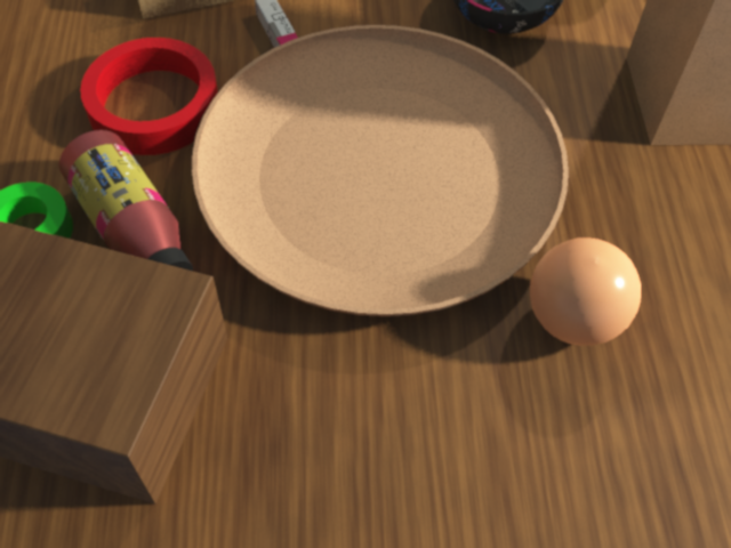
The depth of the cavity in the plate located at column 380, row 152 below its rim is 2.4 cm.
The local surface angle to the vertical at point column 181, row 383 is 0 degrees.
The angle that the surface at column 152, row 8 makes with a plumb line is 0 degrees.
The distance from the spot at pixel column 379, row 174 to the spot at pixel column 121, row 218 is 18.5 cm.
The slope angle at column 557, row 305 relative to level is 63 degrees.
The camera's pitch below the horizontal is 57 degrees.
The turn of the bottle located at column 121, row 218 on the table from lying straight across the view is 56 degrees.
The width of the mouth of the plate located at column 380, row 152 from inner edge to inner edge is 25.3 cm.
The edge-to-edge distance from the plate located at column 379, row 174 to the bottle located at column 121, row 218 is 1.7 cm.
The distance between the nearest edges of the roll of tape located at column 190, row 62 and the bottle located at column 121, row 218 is 1.0 cm.
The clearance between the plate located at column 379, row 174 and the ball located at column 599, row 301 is 0.7 cm.
